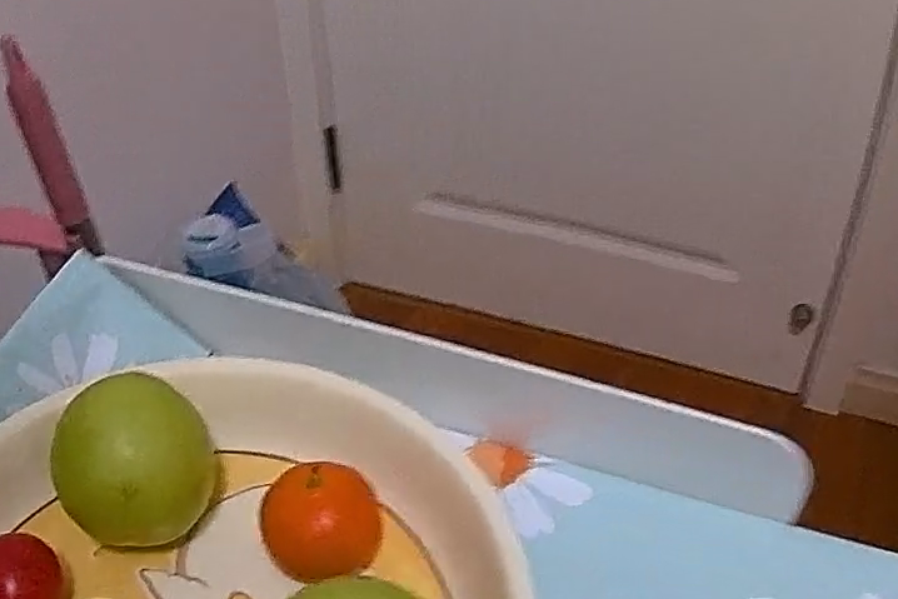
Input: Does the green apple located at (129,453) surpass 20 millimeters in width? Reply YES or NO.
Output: YES
